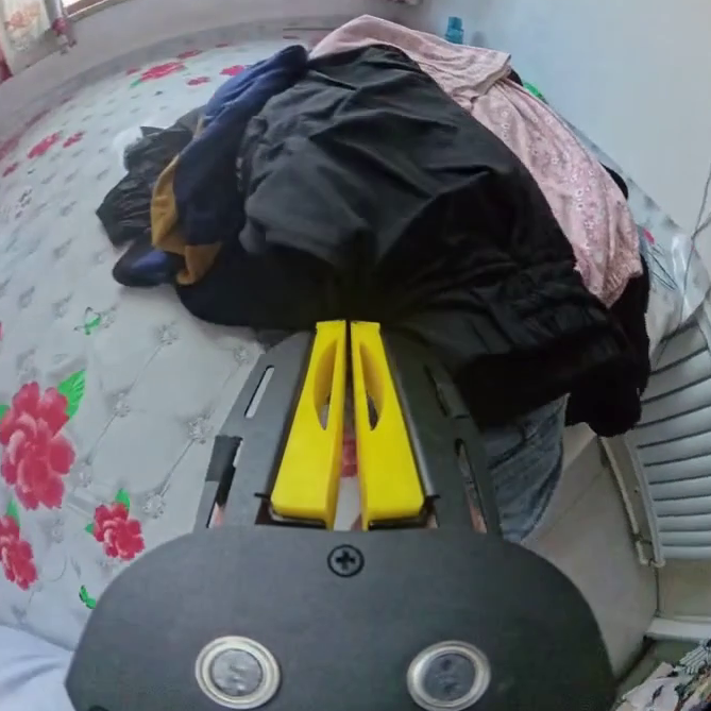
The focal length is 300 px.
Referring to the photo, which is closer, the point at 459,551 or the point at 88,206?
the point at 459,551

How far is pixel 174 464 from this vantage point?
314 millimetres

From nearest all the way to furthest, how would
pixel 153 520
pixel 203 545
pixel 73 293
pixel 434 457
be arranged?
1. pixel 203 545
2. pixel 434 457
3. pixel 153 520
4. pixel 73 293

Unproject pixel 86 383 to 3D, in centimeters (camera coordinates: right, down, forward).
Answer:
(-38.5, 4.9, 32.2)

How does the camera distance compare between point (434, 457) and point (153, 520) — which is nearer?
point (434, 457)

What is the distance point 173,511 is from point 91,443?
15.2 cm

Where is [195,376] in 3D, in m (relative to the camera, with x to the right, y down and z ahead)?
(-0.209, 0.031, 0.355)

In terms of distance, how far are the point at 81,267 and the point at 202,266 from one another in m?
0.304

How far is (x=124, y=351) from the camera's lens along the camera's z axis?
348 mm

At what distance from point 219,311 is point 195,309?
3.8cm

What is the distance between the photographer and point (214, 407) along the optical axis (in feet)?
1.137

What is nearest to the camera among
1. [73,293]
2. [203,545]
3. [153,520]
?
[203,545]

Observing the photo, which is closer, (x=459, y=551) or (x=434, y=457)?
(x=459, y=551)

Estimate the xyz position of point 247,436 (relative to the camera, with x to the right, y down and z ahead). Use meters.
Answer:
(-0.028, 0.022, 0.074)

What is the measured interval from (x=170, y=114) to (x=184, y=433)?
0.850 meters

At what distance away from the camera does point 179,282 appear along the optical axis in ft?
1.153

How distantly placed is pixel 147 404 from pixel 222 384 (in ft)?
0.359

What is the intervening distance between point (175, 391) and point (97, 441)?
0.462ft

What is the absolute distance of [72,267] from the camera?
0.376m

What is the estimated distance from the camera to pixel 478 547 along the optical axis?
0.160 ft

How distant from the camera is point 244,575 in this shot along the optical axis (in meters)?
0.043

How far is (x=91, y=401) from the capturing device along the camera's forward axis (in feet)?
1.037

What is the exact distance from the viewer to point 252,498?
6.1 cm
